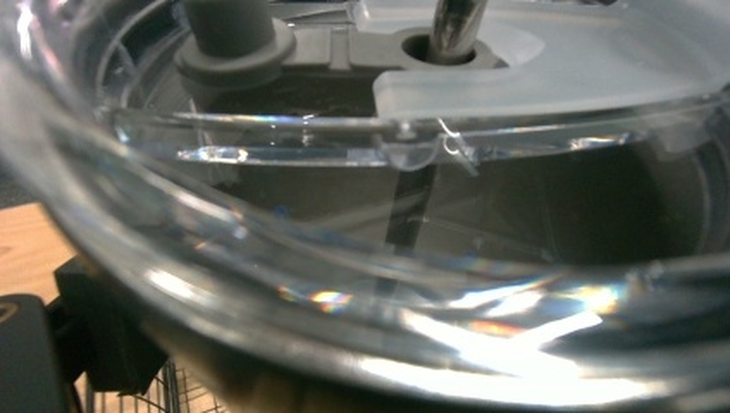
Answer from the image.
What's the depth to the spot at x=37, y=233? Roughly 25.9cm.
